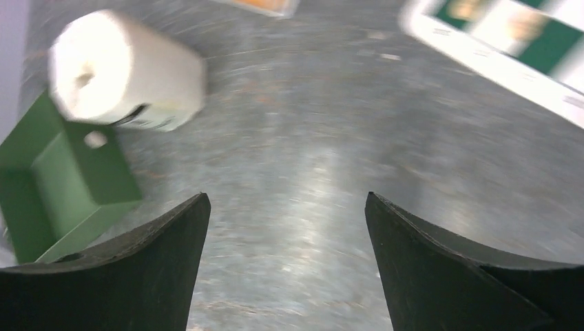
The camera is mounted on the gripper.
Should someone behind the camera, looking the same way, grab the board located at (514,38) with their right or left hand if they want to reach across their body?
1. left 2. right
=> 1.
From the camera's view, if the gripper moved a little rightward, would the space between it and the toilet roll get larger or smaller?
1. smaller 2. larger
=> 2.
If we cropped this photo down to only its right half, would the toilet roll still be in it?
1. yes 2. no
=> 2.
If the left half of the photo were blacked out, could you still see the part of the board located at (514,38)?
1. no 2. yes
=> 2.
